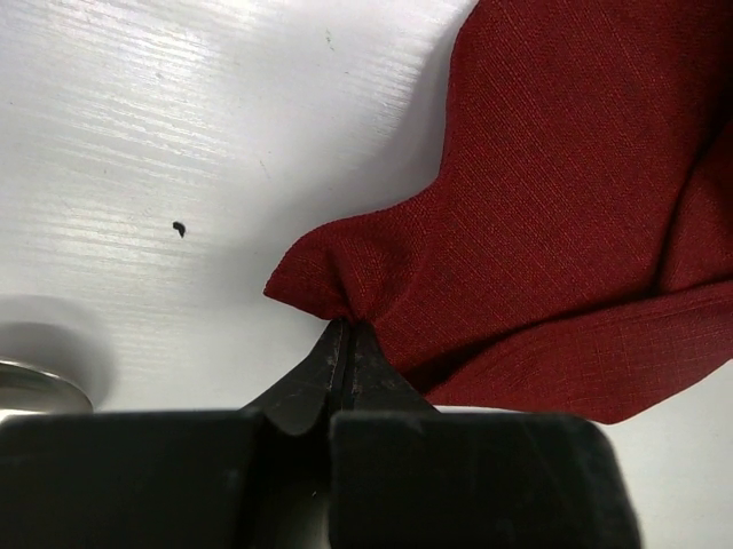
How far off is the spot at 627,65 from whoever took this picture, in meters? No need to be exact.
Estimated at 0.15m.
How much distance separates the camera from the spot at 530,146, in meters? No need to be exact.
Depth: 0.15m.
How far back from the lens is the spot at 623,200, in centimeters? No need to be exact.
17cm, roughly.
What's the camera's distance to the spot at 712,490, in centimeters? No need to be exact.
The depth is 26cm.
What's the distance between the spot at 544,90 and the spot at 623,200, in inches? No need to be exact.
About 2in.
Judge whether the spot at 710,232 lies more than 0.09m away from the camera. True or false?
True.
